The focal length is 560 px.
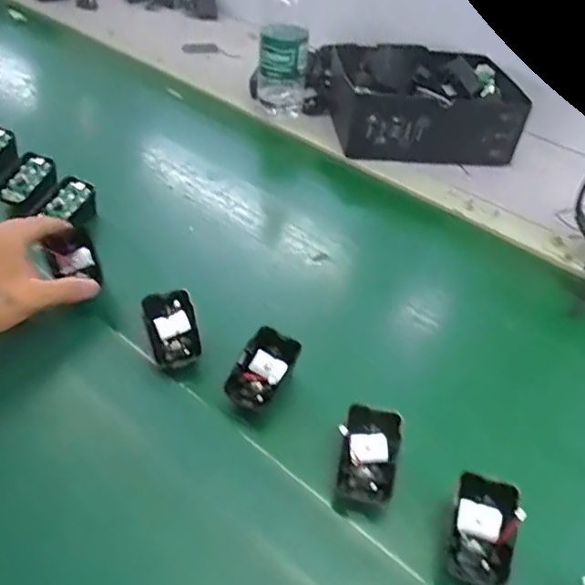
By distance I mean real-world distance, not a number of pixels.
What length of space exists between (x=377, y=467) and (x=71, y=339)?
0.285 metres

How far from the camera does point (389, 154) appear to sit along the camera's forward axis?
0.758m

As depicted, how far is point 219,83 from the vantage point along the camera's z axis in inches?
42.63

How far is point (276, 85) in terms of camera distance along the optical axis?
81.2cm

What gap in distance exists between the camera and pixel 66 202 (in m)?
0.610

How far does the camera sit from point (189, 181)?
707mm

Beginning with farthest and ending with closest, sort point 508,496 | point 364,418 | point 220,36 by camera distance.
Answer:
point 220,36
point 364,418
point 508,496

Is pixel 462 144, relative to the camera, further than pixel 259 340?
Yes

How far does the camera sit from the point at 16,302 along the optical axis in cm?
45.8

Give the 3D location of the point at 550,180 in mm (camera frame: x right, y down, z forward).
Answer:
(356, -154, 775)

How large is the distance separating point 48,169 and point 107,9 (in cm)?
79.8

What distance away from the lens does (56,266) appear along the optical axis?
1.726 ft

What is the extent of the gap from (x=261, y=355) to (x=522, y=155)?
514 millimetres

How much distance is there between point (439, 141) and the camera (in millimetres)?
752

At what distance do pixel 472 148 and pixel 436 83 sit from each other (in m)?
0.101

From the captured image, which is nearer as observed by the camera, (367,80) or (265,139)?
(367,80)

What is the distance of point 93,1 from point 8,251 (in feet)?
3.247

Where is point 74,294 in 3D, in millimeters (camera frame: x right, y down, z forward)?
(-191, 2, 491)

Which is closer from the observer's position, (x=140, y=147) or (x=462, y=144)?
(x=462, y=144)

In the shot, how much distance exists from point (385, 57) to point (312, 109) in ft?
0.415

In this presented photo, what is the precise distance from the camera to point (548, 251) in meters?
0.650

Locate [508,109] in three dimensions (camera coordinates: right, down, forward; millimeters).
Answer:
(284, -241, 739)

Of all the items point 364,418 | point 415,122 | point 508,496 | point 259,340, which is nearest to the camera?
point 508,496
